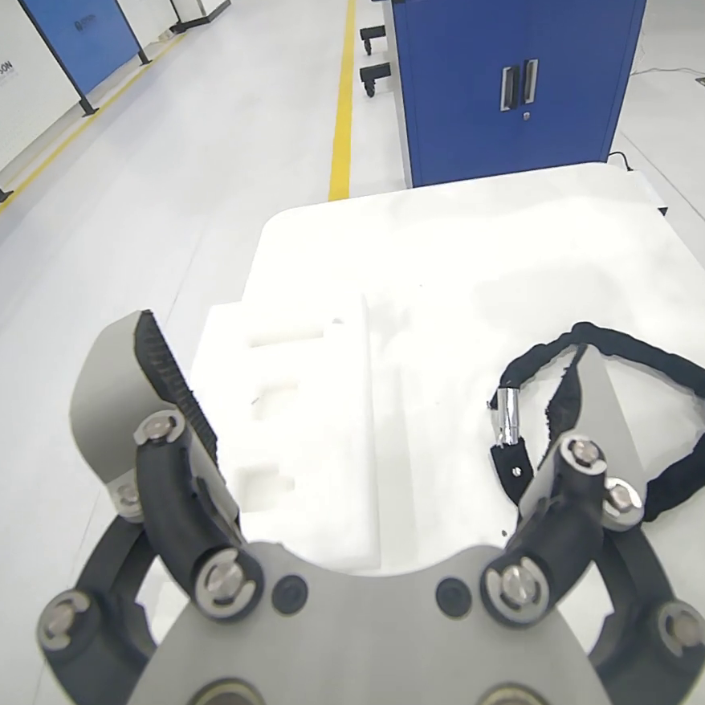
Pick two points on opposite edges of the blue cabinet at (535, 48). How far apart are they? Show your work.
True size ≈ 63.7 cm
Endpoints: (393, 69), (638, 34)
Apparent size = √((638 − 393)² + (69 − 34)²) = 247 px
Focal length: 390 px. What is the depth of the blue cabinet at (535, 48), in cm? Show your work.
Distance = focal length × true size / apparent size = 390 × 63.7 / 247 = 100.6 cm
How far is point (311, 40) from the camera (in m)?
3.410
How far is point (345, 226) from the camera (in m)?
0.624
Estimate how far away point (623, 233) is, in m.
0.506
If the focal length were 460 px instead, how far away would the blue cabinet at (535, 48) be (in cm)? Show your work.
Distance = focal length × true size / apparent size = 460 × 63.7 / 247 = 118.6 cm
